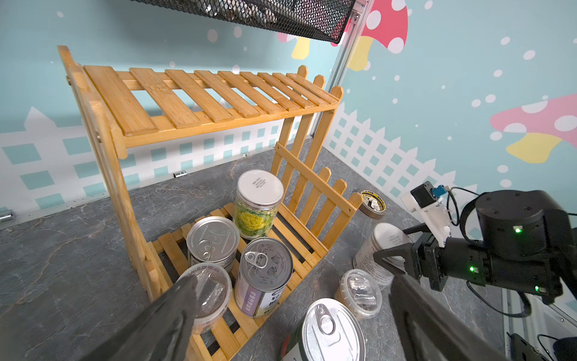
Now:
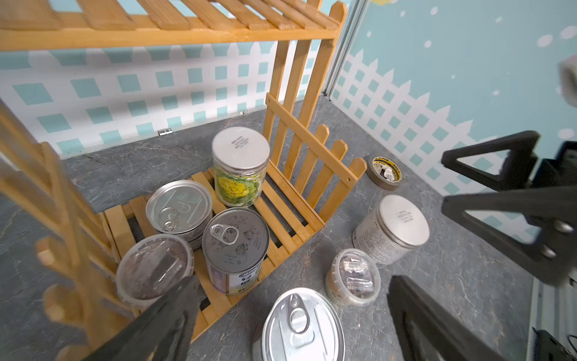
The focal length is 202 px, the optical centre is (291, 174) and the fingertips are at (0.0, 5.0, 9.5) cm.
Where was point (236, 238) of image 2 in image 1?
[266, 262]
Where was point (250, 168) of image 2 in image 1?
[270, 204]
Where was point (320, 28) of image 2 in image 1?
[327, 104]
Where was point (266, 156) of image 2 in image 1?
[281, 193]
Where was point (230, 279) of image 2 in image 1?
[263, 298]
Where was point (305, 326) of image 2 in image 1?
[332, 329]
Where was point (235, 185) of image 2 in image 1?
[255, 218]
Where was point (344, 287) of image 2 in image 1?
[353, 302]
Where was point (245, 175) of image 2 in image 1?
[265, 210]
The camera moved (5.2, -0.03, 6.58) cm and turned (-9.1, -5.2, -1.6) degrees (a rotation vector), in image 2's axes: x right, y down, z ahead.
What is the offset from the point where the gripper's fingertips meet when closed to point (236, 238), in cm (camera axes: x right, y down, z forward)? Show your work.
In image 1: (266, 262)
Lens distortion: small
Corrected for the turn = (266, 262) rotated by (9.1, 5.2, 1.6) degrees = (283, 225)
Disparity in x = 283 - 236 = 47 px
Pixels from centre = 283 - 291 = -8 px
Depth = (focal length * move right - pixels from centre * move ahead) / disparity = (202 * 5.2 - (-8) * 6.58) / 47 = (1050.4 - (-52.64)) / 47 = 1103.04 / 47 = 23.5 cm
Right of the camera: about -6.3 cm
Down from the camera: about 6.9 cm
Offset = (right, down, depth) - fingertips = (-6.3, 6.9, 23.5) - (0.0, 5.0, 9.5) = (-6.3, 1.9, 14.0) cm
Would the fingertips close on that exact spot? no
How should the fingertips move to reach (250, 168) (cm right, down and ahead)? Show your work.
In image 1: (270, 204)
Lens distortion: small
Corrected for the turn = (270, 204) rotated by (9.1, 5.2, 1.6) degrees = (288, 171)
Disparity in x = 288 - 250 = 38 px
Pixels from centre = 288 - 291 = -3 px
Depth = (focal length * move right - pixels from centre * move ahead) / disparity = (202 * 5.2 - (-3) * 6.58) / 38 = (1050.4 - (-19.74)) / 38 = 1070.14 / 38 = 28.2 cm
Right of the camera = (x - centre x) * depth / focal length = (250 - 291) * 28.2 / 202 = -5.7 cm
Down from the camera = (y - centre y) * depth / focal length = (168 - 174) * 28.2 / 202 = -0.8 cm
Offset = (right, down, depth) - fingertips = (-5.7, -0.8, 28.2) - (0.0, 5.0, 9.5) = (-5.7, -5.8, 18.7) cm
Would the fingertips close on that exact spot? no
